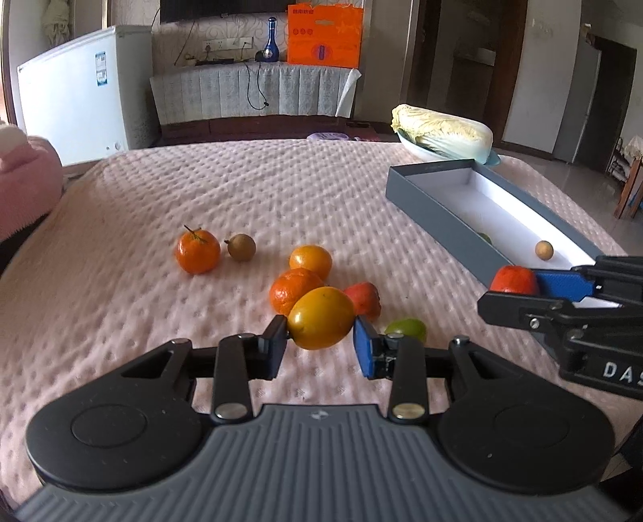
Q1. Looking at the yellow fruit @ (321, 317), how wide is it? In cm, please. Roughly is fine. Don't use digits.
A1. four centimetres

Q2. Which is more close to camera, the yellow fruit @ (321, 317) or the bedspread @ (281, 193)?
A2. the yellow fruit

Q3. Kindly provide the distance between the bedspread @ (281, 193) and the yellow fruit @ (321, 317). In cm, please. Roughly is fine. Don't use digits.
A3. twenty-four centimetres

